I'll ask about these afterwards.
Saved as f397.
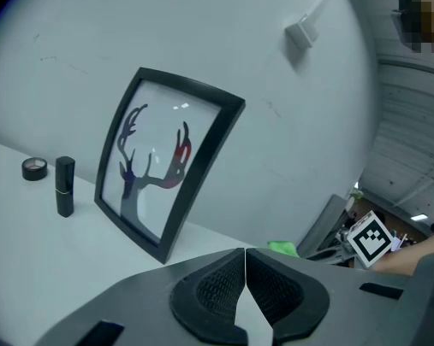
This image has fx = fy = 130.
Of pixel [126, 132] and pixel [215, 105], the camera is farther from pixel [126, 132].
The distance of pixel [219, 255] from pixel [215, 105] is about 5.0 in.
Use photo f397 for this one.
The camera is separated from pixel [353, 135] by 23.4 in.
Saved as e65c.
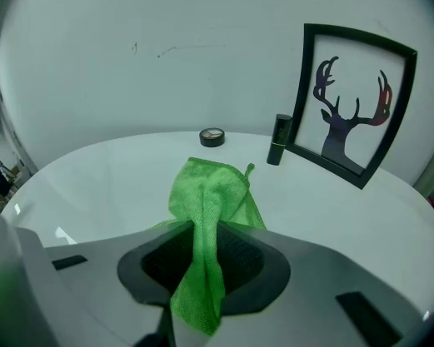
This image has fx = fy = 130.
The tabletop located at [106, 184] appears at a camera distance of 6.9 in.
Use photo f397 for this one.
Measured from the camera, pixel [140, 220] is 5.8 in away.
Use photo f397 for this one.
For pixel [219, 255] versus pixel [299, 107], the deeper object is pixel [299, 107].
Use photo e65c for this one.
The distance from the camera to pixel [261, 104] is 9.3 in.
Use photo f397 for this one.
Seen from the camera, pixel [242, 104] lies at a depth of 4.2 in.
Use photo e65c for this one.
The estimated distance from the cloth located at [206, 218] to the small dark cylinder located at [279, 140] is 5.5 in.
